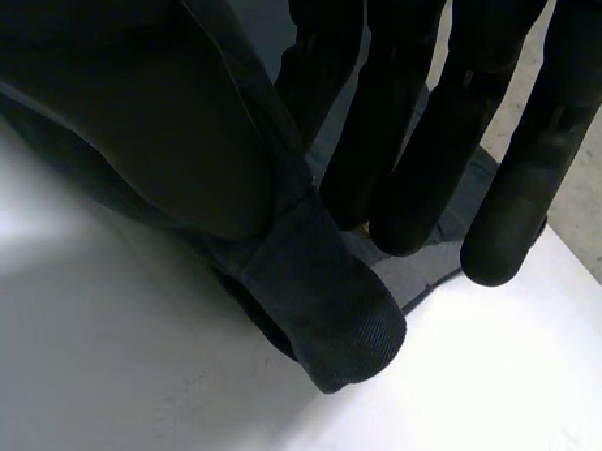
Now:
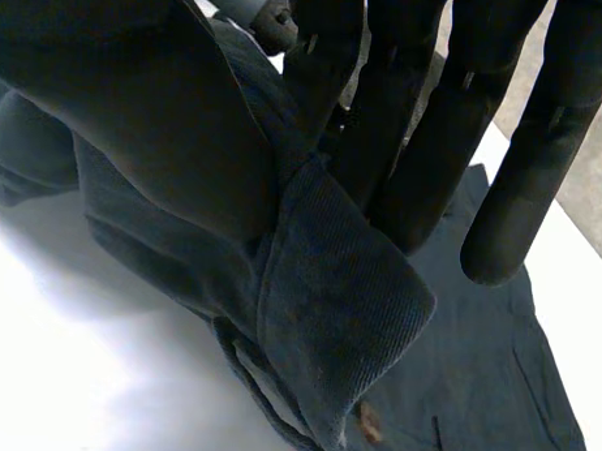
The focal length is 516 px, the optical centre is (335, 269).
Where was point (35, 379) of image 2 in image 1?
out of view
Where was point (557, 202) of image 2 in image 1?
hidden
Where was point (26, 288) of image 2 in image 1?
out of view
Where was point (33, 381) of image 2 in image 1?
out of view
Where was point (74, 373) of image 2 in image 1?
out of view
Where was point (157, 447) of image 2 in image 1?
out of view
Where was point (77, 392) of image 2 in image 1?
out of view
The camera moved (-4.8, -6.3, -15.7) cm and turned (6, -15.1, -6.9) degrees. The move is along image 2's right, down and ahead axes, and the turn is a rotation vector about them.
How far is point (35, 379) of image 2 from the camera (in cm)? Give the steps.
Match in image 1: out of view, so can't triangulate
Depth ≈ 22.3 cm
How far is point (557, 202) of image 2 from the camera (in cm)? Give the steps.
Match in image 1: hidden, so can't triangulate
Depth ≈ 77.5 cm
